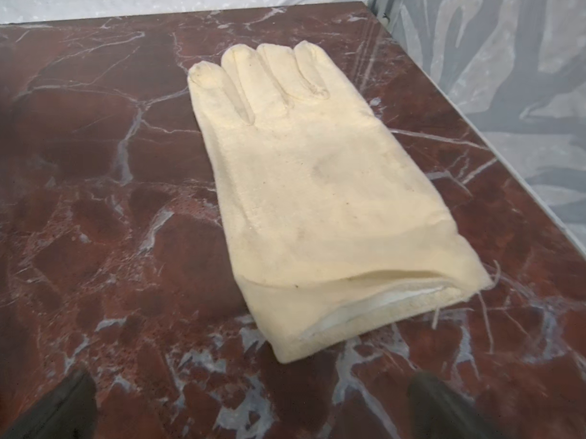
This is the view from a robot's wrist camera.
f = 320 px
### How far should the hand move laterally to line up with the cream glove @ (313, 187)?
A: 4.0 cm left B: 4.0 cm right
B: 4.0 cm right

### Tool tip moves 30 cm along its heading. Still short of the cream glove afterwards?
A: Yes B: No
B: No

